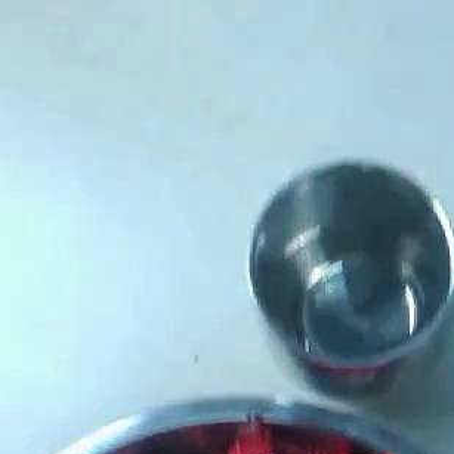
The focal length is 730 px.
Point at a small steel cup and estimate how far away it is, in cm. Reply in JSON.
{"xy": [354, 258], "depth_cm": 28.5}
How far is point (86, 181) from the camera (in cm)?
32.8
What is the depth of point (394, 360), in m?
0.22
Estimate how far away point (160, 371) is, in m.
0.30
